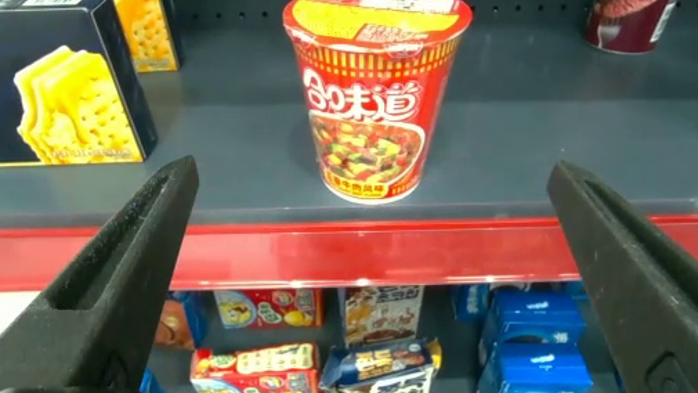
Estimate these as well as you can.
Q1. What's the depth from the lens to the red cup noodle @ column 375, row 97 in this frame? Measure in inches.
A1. Estimated at 8.0 in.

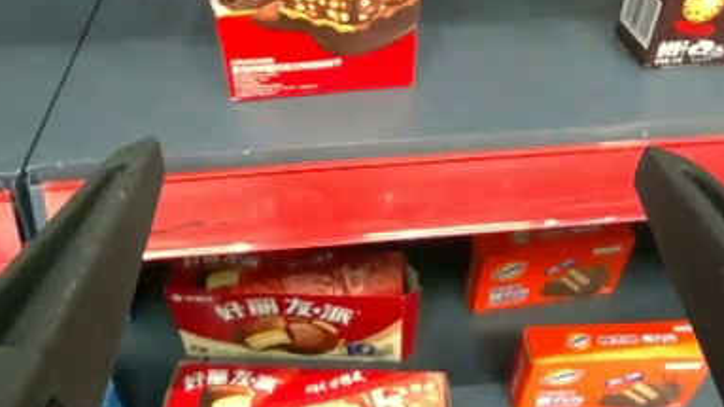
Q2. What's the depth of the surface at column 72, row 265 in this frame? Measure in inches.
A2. Estimated at 3.5 in.

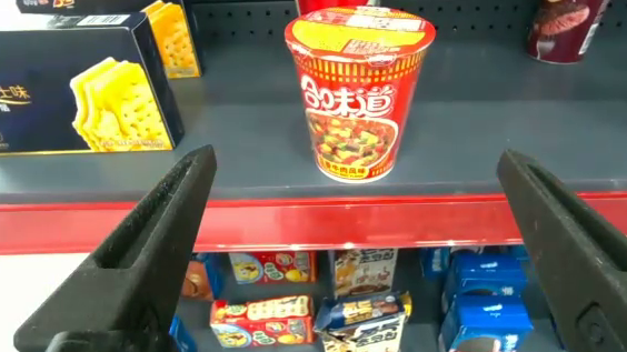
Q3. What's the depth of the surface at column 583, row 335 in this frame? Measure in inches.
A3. Estimated at 3.1 in.

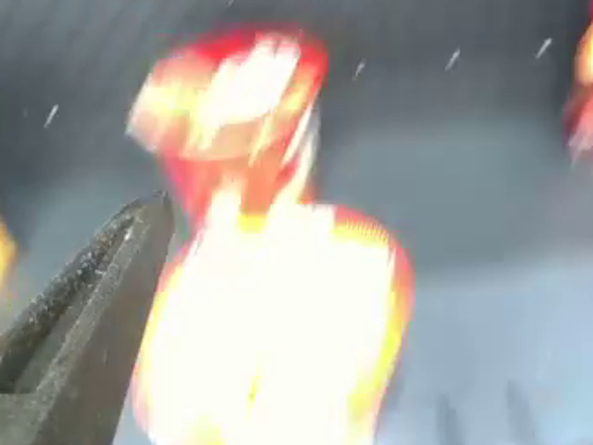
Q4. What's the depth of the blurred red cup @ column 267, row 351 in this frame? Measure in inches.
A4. Estimated at 6.0 in.

